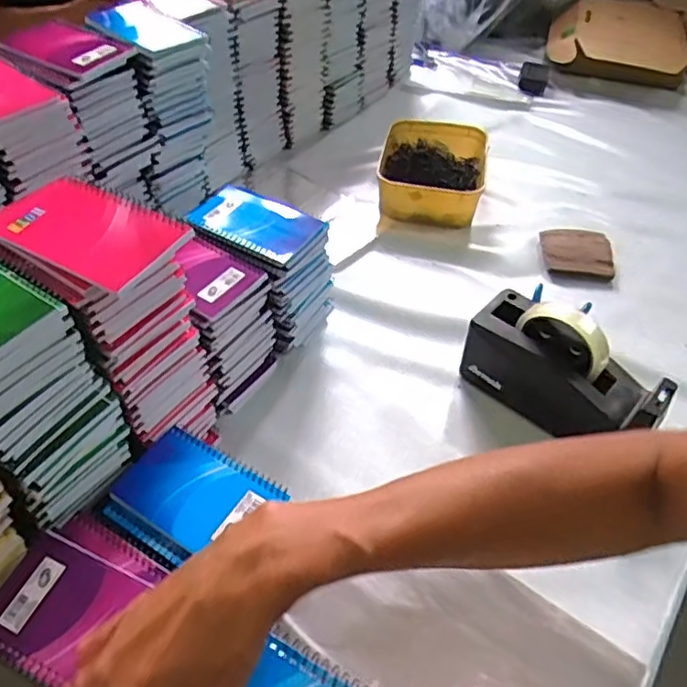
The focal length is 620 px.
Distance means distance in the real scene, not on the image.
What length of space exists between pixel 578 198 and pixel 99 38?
2.472 feet

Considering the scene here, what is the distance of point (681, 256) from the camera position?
89.7cm

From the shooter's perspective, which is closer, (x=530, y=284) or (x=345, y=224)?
(x=530, y=284)

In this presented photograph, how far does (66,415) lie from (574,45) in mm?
1340

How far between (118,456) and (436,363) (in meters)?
0.378

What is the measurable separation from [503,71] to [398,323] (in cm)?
82.1

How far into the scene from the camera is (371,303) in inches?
31.69

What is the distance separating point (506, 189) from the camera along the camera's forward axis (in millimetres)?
1031

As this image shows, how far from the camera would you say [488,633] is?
54.7cm

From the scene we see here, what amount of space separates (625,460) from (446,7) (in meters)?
1.428

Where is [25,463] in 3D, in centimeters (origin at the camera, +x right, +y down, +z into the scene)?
(-22.8, 8.6, 43.8)

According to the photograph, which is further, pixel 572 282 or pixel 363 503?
pixel 572 282

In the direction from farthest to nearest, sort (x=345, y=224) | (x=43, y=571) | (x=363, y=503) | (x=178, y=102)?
(x=345, y=224)
(x=178, y=102)
(x=43, y=571)
(x=363, y=503)

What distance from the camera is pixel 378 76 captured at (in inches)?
48.16

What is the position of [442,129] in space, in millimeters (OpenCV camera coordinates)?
(170, -366, 1038)

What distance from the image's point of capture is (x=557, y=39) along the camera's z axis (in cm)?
136.4

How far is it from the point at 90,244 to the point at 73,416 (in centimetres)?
13.1

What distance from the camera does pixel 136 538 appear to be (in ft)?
1.637

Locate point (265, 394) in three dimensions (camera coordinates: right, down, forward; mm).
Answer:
(-89, 57, 697)

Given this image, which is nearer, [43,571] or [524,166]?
[43,571]

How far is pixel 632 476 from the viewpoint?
31.3cm

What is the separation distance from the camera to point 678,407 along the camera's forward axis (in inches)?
27.71

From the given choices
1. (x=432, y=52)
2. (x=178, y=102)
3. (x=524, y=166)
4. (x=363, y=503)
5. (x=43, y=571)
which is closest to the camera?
(x=363, y=503)
